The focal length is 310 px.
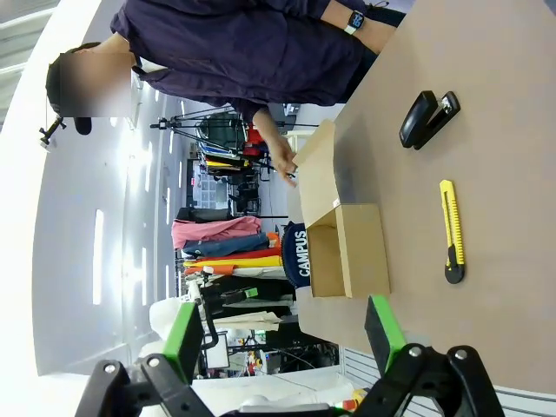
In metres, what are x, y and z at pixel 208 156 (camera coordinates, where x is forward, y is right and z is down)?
(4.998, -1.135, -0.953)

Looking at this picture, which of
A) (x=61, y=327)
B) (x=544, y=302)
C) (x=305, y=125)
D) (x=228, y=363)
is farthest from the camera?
(x=305, y=125)

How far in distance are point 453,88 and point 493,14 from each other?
130 mm

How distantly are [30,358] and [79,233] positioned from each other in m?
1.505

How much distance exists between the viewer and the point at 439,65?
0.396 meters

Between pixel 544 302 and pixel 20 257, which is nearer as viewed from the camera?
pixel 544 302

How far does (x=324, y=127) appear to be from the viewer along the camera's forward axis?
66.9 centimetres

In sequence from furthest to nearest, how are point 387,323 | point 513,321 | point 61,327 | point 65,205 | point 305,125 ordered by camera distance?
point 305,125, point 65,205, point 61,327, point 513,321, point 387,323

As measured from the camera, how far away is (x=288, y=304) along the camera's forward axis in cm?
223.6

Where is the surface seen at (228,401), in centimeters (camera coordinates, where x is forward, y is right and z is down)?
(179.0, -32.9, 121.1)

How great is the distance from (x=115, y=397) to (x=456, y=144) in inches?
17.96

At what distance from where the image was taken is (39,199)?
2.039 metres

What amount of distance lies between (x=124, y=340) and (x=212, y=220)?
2729mm

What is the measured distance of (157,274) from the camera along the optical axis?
17.956 feet

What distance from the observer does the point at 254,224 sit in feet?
7.833

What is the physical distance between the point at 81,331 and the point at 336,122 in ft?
10.107

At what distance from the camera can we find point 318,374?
2.090 meters

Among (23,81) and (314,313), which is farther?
(23,81)

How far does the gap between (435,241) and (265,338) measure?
2431 mm

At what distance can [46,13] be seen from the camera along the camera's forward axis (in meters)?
2.125

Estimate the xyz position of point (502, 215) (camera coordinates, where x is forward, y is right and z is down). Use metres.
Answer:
(0.312, 0.268, 0.001)

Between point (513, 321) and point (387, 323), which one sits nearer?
point (387, 323)

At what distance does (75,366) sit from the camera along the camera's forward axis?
224.7 cm
